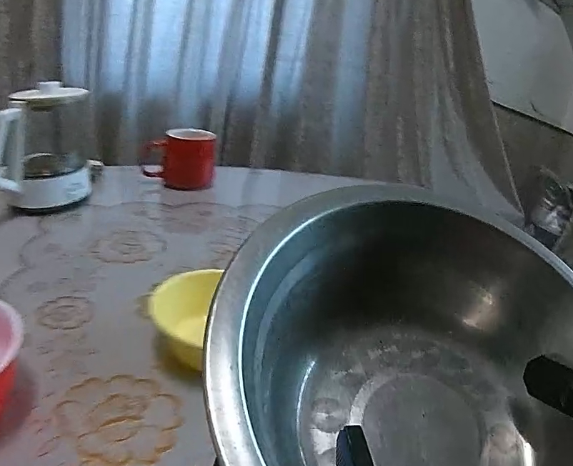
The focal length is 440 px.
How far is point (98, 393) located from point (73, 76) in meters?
1.70

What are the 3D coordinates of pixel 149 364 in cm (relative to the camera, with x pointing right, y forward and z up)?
(-11.1, 32.8, -10.3)

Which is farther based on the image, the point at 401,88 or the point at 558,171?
the point at 558,171

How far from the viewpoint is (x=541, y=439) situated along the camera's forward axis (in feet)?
0.49

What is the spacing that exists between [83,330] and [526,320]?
0.34 metres

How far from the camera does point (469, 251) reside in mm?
183

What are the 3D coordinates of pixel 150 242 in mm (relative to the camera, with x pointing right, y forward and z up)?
(-167, 523, -8)

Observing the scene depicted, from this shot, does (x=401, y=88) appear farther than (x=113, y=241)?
Yes

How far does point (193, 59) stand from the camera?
66.67 inches

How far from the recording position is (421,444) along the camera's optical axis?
0.15 meters

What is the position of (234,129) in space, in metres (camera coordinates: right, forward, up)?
(-0.224, 1.885, 0.458)

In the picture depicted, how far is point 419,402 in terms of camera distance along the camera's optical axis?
164mm

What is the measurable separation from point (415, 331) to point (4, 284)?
1.354ft

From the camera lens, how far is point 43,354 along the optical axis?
1.030 feet

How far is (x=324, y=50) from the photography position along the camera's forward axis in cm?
177.2

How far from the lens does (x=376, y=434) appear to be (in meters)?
0.15

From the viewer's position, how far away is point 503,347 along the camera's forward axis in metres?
0.18

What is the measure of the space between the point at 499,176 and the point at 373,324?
2.10 m

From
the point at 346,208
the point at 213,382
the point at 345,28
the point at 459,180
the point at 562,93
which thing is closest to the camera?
the point at 213,382

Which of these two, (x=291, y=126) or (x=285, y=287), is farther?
(x=291, y=126)

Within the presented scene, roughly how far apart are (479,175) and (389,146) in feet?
1.61

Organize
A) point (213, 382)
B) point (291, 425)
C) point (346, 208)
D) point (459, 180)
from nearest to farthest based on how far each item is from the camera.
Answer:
point (213, 382) < point (291, 425) < point (346, 208) < point (459, 180)

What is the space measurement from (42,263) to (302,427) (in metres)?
0.41
